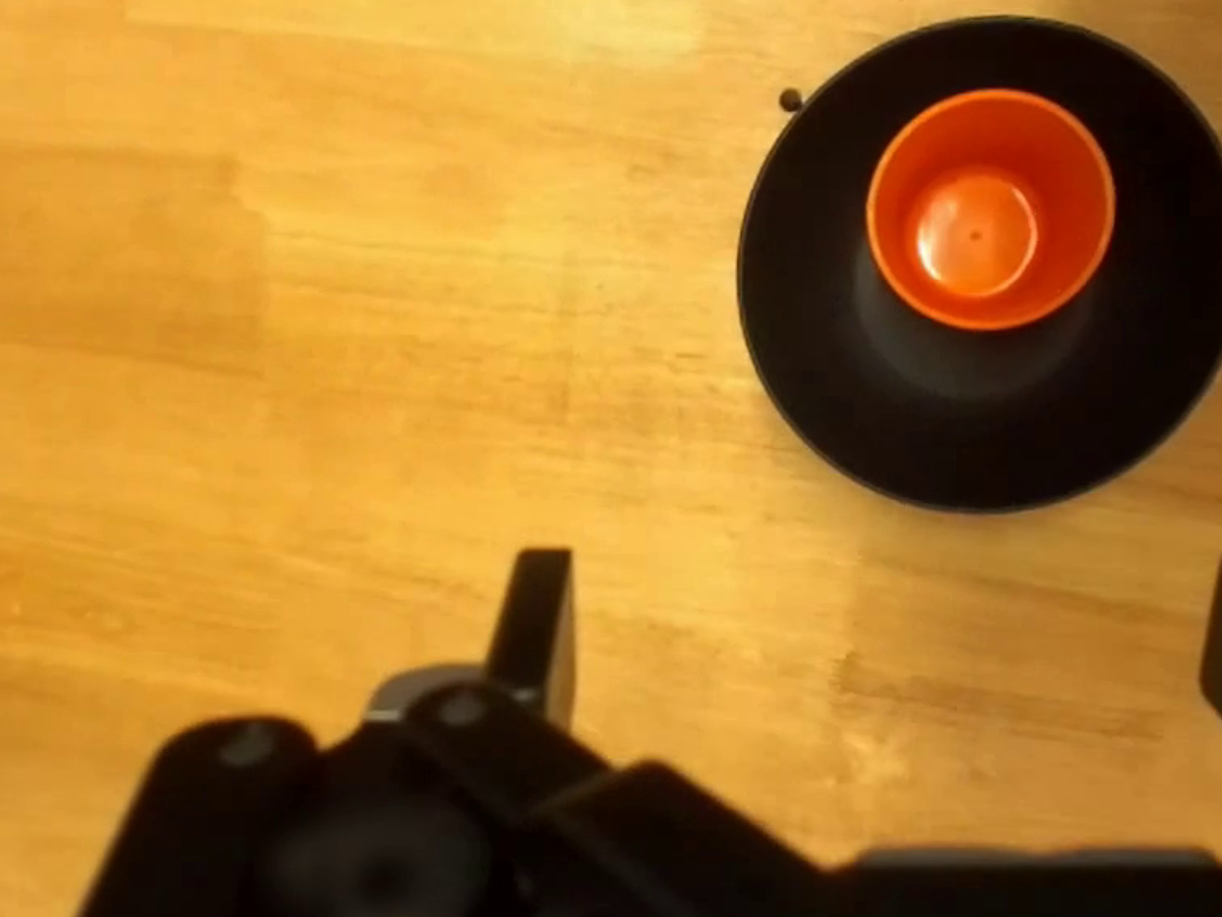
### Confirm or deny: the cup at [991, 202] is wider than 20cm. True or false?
False

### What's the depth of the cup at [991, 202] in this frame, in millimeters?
The camera is 461mm from the cup at [991, 202].

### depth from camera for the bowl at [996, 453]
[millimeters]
It's about 460mm away.

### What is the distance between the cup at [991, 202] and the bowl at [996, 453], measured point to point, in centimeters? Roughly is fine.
10cm or so.

